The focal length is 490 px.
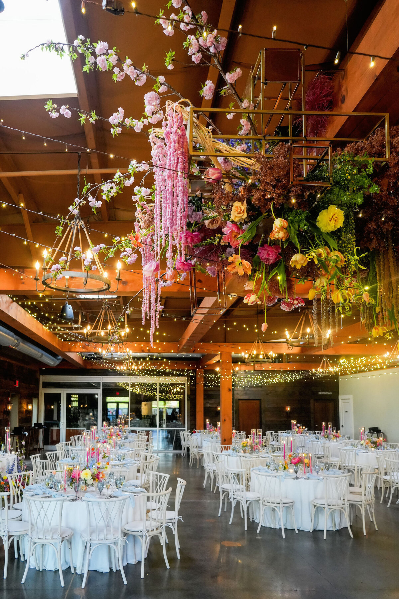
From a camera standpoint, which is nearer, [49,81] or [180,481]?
[49,81]

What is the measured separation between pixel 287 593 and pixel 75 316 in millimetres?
9029

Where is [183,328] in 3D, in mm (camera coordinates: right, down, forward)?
(-423, 763, 12914)

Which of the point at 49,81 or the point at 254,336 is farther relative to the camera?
the point at 254,336

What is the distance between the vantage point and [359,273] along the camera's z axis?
232 centimetres

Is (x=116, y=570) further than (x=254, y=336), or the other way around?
(x=254, y=336)

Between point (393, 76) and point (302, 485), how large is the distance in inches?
256

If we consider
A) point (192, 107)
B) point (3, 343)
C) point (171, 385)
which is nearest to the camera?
point (192, 107)

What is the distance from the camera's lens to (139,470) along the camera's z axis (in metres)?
12.3

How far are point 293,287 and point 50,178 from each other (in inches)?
181

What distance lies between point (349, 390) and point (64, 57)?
58.5 ft

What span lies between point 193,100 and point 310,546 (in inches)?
224

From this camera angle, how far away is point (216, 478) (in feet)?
40.5

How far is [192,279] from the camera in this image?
8.84 ft

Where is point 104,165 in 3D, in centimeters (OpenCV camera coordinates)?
(-110, -154, 568)

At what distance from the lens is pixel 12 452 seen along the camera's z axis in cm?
1241

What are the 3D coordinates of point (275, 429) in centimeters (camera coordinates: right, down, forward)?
(307, 522, 1978)

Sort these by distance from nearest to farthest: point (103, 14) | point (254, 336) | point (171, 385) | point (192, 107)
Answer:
point (192, 107) < point (103, 14) < point (254, 336) < point (171, 385)

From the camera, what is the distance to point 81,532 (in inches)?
215

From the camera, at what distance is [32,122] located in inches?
181

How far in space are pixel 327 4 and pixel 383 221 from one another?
136cm

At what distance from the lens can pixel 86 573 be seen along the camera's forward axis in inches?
200

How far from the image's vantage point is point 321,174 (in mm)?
1938
